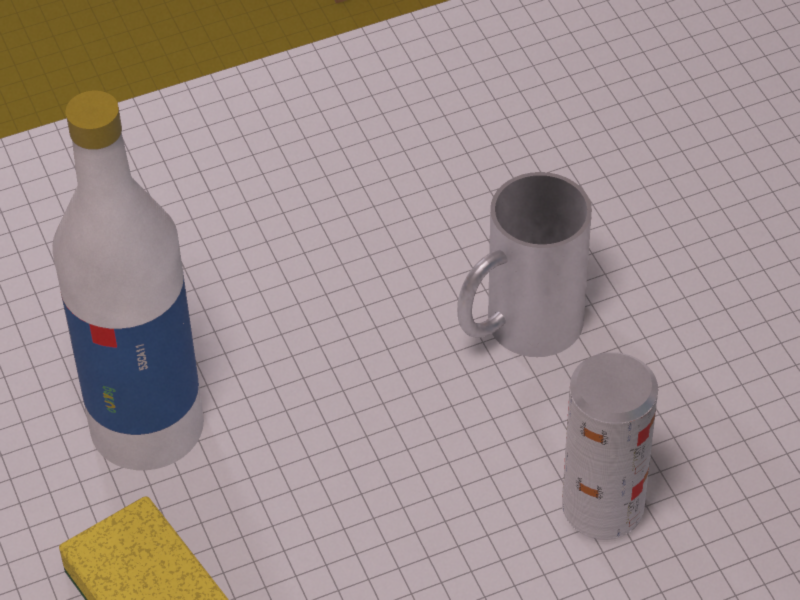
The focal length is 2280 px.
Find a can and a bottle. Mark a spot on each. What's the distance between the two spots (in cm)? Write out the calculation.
Can: at (608, 444), depth ≈ 137.2 cm
Bottle: at (125, 301), depth ≈ 136.1 cm
Difference across the image ≈ 30.2 cm
Depth difference = 137.2 - 136.1 = 1.1 cm
Distance = sqrt(difference across the image^2 + depth difference^2) = sqrt(30.2^2 + 1.1^2) = 30.2 cm
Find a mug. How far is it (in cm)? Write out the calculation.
Location: (529, 273)
Edge pixels: (489, 247), (586, 281)
Size in pixels = sqrt((586 - 489)^2 + (281 - 247)^2) = 103 px
Actual size ≈ 7.0 cm
Distance = focal length * actual size / size in pixels = 2280 * 7.0 / 103 = 155.0 cm
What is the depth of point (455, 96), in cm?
170.7
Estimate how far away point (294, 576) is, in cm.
144.3
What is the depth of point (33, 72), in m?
2.751
